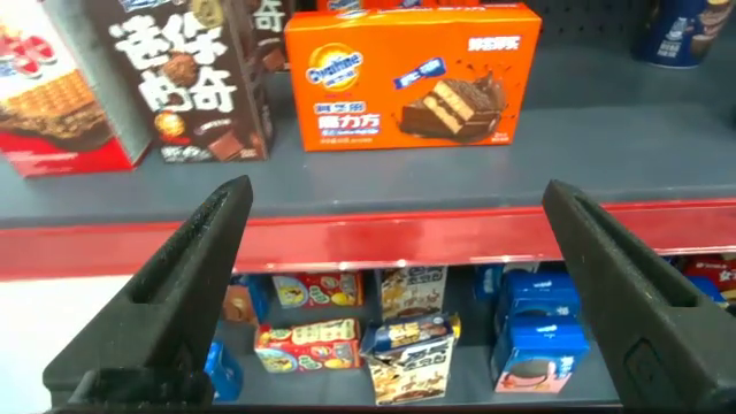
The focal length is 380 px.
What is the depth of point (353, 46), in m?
0.26
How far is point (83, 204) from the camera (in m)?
0.29
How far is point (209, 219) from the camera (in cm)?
9.8
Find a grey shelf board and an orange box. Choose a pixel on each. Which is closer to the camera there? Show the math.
Grey shelf board: pixel (627, 132), depth ≈ 33.2 cm
Orange box: pixel (409, 75), depth ≈ 27.4 cm
Compare the depths: 27.4 < 33.2
Closer: orange box
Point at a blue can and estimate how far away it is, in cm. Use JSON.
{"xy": [685, 23], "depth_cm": 38.3}
